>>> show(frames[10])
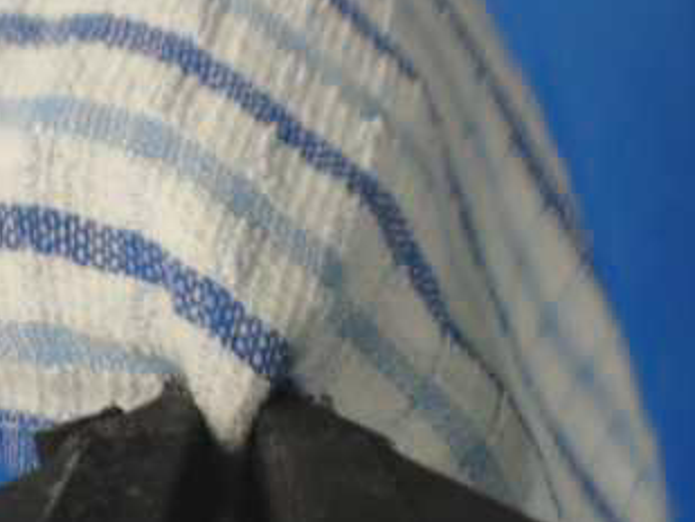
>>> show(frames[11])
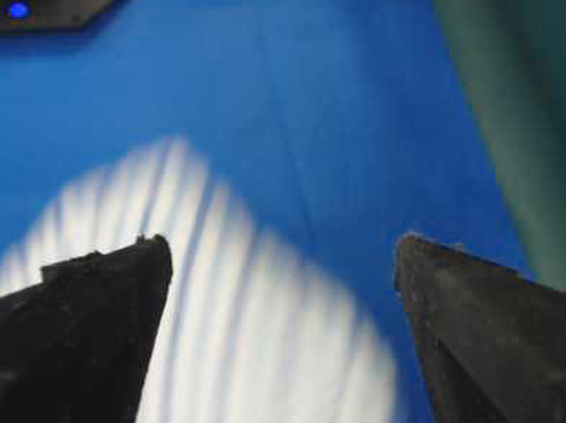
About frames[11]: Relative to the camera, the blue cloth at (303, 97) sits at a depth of 27.1 inches.
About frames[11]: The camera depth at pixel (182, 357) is 23.1 inches.
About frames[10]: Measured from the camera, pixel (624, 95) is 24.2 inches away.
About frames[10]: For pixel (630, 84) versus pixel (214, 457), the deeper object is pixel (630, 84).
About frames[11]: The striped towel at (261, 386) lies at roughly 23.1 inches from the camera.
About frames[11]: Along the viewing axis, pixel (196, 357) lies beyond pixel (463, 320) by 18.6 inches.
